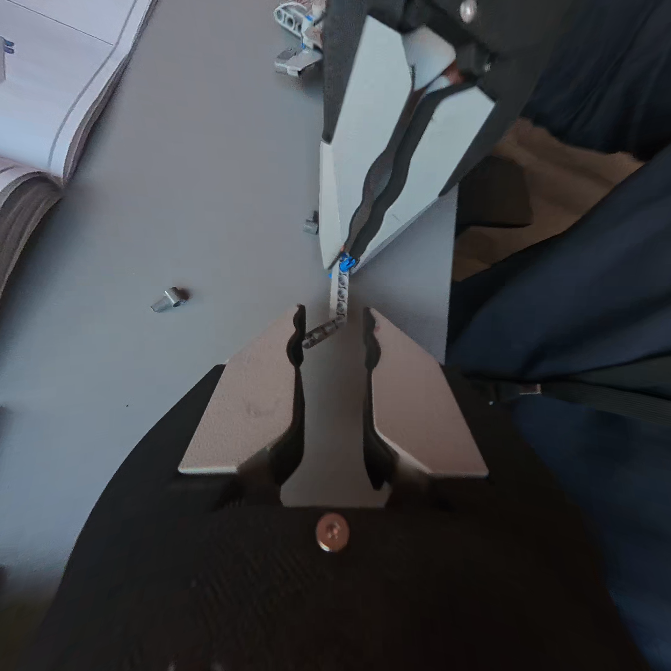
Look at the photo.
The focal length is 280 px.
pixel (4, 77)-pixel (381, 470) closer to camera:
pixel (381, 470)
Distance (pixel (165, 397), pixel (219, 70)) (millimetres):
208
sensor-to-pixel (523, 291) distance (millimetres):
242
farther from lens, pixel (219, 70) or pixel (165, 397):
pixel (219, 70)
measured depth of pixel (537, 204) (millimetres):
1442
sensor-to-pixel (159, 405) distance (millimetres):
142
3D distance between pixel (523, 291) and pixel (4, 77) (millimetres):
351
